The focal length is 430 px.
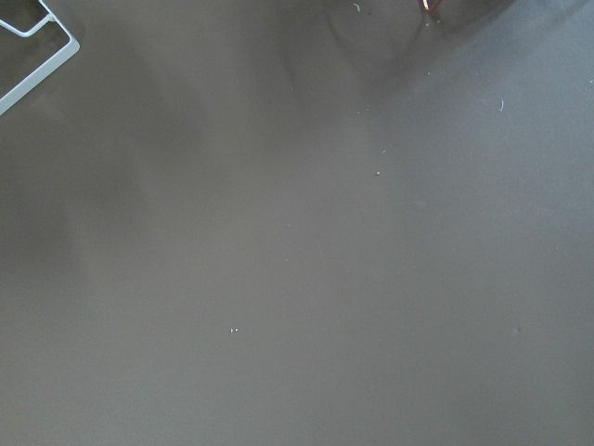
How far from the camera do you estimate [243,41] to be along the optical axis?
350 millimetres

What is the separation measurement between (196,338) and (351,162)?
0.625ft

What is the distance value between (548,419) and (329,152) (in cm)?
29.4

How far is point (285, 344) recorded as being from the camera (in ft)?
1.15

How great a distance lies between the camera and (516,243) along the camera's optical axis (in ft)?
1.20

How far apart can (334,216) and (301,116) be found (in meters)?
0.09

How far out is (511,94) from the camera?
36.5 cm

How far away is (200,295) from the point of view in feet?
1.14

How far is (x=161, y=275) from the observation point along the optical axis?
1.132 feet

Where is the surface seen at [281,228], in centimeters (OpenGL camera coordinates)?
(-1.3, -0.2, -35.2)

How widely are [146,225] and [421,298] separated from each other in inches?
9.17

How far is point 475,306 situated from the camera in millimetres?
363

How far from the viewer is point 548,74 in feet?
1.21

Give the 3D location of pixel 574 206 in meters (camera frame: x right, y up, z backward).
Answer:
(0.237, 0.016, -0.369)

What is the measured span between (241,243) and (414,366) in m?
0.18

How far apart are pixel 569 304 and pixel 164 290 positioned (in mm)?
340

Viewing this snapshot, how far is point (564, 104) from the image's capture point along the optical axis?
369mm

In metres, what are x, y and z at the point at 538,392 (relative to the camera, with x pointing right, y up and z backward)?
(0.206, -0.142, -0.367)
